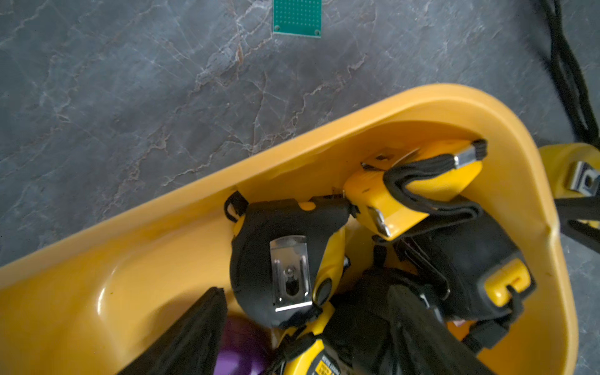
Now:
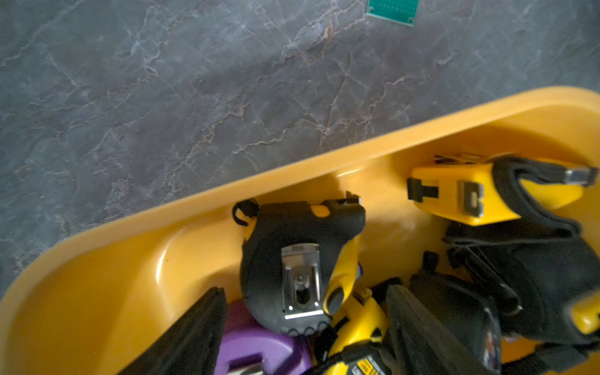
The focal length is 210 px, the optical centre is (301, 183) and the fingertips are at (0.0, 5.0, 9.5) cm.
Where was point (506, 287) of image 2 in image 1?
[437, 273]
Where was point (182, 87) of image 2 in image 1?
[99, 129]
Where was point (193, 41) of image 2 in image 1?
[103, 83]
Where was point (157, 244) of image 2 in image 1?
[98, 277]
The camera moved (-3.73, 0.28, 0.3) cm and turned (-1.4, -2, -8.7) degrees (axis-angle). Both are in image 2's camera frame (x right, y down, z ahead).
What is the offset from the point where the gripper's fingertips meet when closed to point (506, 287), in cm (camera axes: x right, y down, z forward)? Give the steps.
Same point in image 1: (437, 273)
Lens distortion: small
Corrected for the turn = (437, 273) rotated by (1.4, 2, 8.7) degrees = (431, 289)
Shift in x = 431 - 506 = -75 px
Pixels from centre = 431 - 301 = 130 px
Depth = (focal length · move right - pixels from centre · move ahead) / shift = (210 · (-3.73) - 130 · 0.3) / (-75) = (-783.3 - 39) / (-75) = -822.3 / (-75) = 11.0 cm
Right of the camera ≈ 10.8 cm
Down from the camera ≈ 5.2 cm
From the fingertips = (right, down, depth) - fingertips = (10.8, 5.2, 11.0) - (0.0, 5.0, 9.5) = (10.8, 0.2, 1.5) cm
Would closing now pinch that exact spot? no
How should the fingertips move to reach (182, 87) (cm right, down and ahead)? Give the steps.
Same point in image 1: (99, 129)
Lens distortion: small
Corrected for the turn = (99, 129) rotated by (1.4, 2, 8.7) degrees = (122, 97)
Shift in x = 122 - 182 = -60 px
Pixels from centre = 122 - 301 = -179 px
Depth = (focal length · move right - pixels from centre · move ahead) / shift = (210 · (-3.73) - (-179) · 0.3) / (-60) = (-783.3 - (-53.7)) / (-60) = -729.6 / (-60) = 12.2 cm
Right of the camera ≈ -6.9 cm
Down from the camera ≈ -5.2 cm
From the fingertips = (right, down, depth) - fingertips = (-6.9, -5.2, 12.2) - (0.0, 5.0, 9.5) = (-6.9, -10.2, 2.7) cm
Would closing now pinch that exact spot? no
